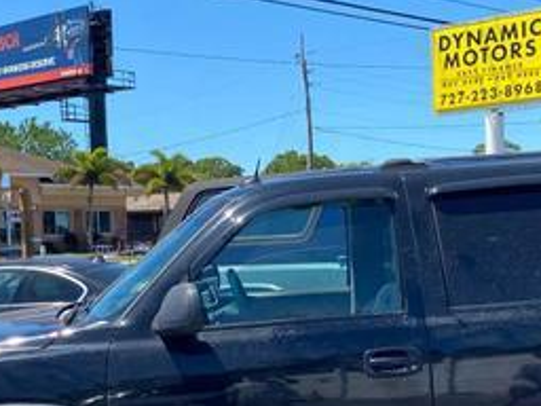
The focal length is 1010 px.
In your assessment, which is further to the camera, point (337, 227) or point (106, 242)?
point (106, 242)

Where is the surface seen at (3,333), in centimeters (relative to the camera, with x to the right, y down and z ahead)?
(-110, 54, 420)

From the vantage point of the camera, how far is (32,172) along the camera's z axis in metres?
65.1

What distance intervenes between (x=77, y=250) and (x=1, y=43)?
22.0 m

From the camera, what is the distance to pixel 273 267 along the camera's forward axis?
13.8 feet

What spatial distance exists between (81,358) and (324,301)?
98cm

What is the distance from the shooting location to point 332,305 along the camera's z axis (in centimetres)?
403

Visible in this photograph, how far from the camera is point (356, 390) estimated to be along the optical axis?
12.6ft

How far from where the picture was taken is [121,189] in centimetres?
6885

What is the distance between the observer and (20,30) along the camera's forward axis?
237 ft

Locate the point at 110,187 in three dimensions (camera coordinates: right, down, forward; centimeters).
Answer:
(-975, -90, 6315)

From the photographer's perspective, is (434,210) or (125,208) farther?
(125,208)

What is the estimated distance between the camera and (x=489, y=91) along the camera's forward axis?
71.4 ft

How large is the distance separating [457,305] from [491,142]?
50.6ft

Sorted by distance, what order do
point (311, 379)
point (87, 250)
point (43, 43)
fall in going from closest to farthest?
1. point (311, 379)
2. point (87, 250)
3. point (43, 43)

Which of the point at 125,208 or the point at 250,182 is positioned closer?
the point at 250,182

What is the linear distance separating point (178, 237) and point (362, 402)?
105 cm

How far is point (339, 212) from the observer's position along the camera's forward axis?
4.23 m

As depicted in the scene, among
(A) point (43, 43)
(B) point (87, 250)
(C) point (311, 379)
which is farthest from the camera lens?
(A) point (43, 43)

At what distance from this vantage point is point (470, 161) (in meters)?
4.43

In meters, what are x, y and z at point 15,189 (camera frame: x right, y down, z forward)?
(-13.42, -0.65, 54.73)

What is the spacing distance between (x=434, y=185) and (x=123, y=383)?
151cm

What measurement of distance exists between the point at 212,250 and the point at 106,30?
6640cm
